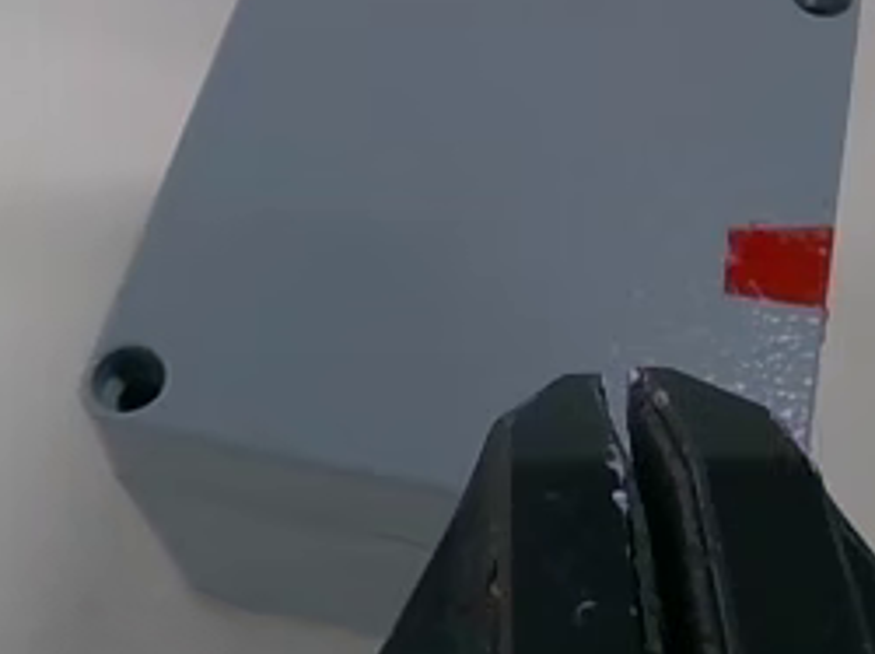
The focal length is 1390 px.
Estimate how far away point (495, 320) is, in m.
0.136
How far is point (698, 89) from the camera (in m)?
0.150
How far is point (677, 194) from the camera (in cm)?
14.3
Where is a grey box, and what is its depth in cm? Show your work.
Location: (481, 141)
Edges: (153, 219), (821, 338)
Size in the image = sqrt((821 - 153)^2 + (338 - 219)^2) = 679 px
Real size ≈ 6.8 cm
Depth = focal length * real size / size in the image = 1390 * 6.8 / 679 = 13.9 cm
